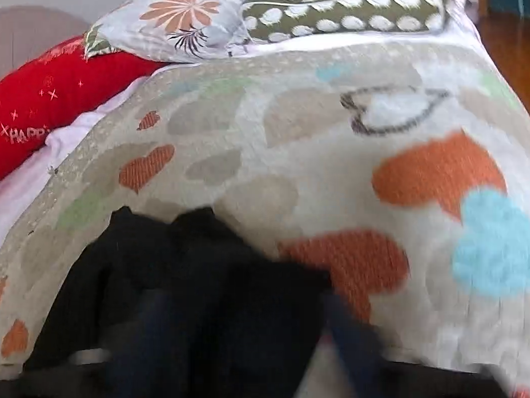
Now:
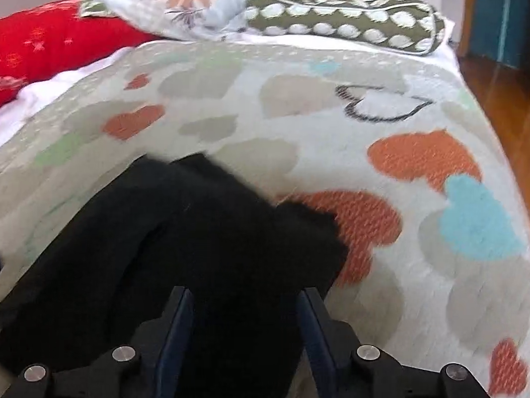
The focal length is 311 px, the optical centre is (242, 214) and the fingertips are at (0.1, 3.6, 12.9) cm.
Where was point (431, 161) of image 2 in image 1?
[445, 177]
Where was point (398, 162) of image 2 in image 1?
[407, 185]
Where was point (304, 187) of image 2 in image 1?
[306, 231]
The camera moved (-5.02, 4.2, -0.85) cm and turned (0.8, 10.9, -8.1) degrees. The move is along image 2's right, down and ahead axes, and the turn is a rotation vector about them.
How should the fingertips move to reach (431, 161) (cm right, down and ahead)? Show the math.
Same point in image 1: (445, 177)
Lens distortion: significant, but it mostly cancels in the depth
Without the rotation = (445, 177) rotated by (-0.8, -10.9, 8.1) degrees = (372, 207)
Shift in x = 372 − 431 = -59 px
Pixels from centre = 372 − 242 = 130 px
Depth = (focal length × move right − pixels from centre × move ahead) ÷ shift = (311 × (-5.02) − 130 × (-0.85)) ÷ (-59) = (-1561.22 − (-110.5)) ÷ (-59) = -1450.72 ÷ (-59) = 24.6 cm
Right of the camera ≈ 17.4 cm
Down from the camera ≈ -4.9 cm
Offset = (right, down, depth) − fingertips = (17.4, -4.9, 24.6) − (0.1, 3.6, 12.9) = (17.3, -8.5, 11.7) cm
Between the fingers? no
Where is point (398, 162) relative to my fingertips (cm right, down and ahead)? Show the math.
Same point in image 1: (407, 185)
Lens distortion: significant, but it mostly cancels in the depth
Without the rotation = (407, 185) rotated by (-0.8, -10.9, 8.1) degrees = (339, 209)
Shift in x = 339 − 398 = -59 px
Pixels from centre = 339 − 242 = 97 px
Depth = (focal length × move right − pixels from centre × move ahead) ÷ shift = (311 × (-5.02) − 97 × (-0.85)) ÷ (-59) = (-1561.22 − (-82.45)) ÷ (-59) = -1478.77 ÷ (-59) = 25.1 cm
Right of the camera ≈ 14.0 cm
Down from the camera ≈ -4.7 cm
Offset = (right, down, depth) − fingertips = (14.0, -4.7, 25.1) − (0.1, 3.6, 12.9) = (13.9, -8.3, 12.2) cm
Between the fingers? no
